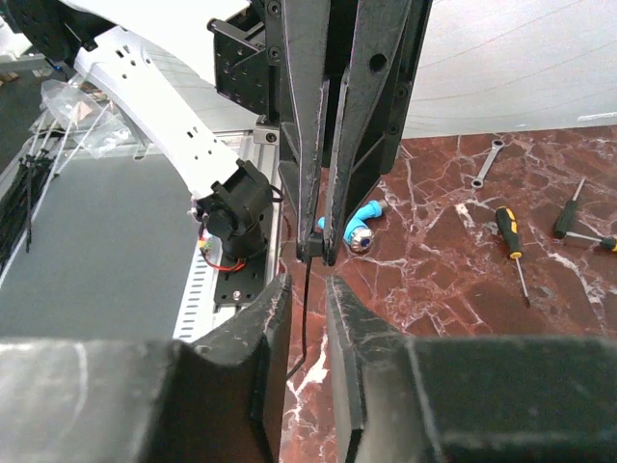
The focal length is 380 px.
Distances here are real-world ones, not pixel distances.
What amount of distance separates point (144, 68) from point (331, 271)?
0.341 meters

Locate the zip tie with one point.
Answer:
(306, 319)

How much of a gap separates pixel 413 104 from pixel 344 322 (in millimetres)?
715

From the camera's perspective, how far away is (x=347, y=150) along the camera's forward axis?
6.15 inches

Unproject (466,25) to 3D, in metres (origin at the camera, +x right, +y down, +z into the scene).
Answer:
(0.256, -0.344, 0.617)

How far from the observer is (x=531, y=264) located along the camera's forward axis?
52.0 cm

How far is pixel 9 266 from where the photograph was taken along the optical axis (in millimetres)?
613

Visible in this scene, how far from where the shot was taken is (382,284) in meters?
0.524

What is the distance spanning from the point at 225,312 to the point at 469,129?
60.1 cm

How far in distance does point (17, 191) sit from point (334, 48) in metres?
0.813

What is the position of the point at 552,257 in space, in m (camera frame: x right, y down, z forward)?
(0.339, 0.032, 0.525)

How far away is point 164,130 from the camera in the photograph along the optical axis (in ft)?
1.361

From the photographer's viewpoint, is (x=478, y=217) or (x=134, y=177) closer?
(x=478, y=217)

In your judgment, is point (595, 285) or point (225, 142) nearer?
point (595, 285)

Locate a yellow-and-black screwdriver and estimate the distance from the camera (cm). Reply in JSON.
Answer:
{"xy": [508, 234], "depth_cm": 53.4}

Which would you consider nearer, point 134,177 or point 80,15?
point 80,15

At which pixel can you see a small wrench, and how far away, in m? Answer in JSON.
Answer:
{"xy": [488, 163], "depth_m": 0.650}

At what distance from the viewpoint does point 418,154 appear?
0.691 m

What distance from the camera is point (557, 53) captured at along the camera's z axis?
25.57 inches

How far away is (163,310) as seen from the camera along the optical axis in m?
0.529
